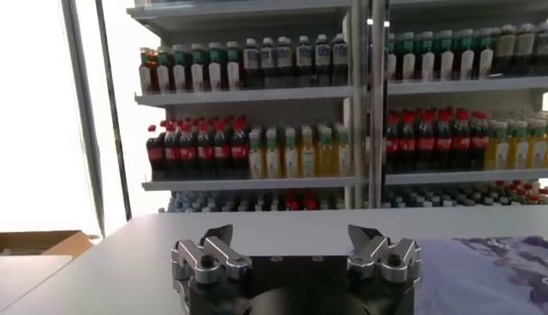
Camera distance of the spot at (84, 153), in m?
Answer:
1.891 m or so.
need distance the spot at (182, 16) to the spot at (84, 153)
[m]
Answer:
About 1.292 m, straight-line.
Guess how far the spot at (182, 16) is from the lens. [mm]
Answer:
1143 mm or so.
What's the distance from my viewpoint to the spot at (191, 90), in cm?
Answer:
The spot at (191, 90) sits about 117.5 cm away.
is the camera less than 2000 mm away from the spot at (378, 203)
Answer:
yes
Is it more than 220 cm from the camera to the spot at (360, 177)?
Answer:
no
